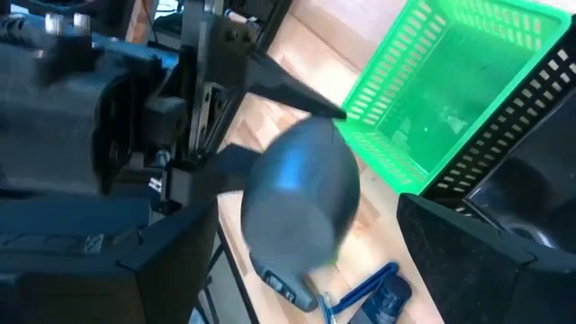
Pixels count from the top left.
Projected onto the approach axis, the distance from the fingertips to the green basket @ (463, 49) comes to one hundred eighty-three millimetres.
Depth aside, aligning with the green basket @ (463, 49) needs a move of one hundred forty-seven millimetres to the right and fifty-eight millimetres up.
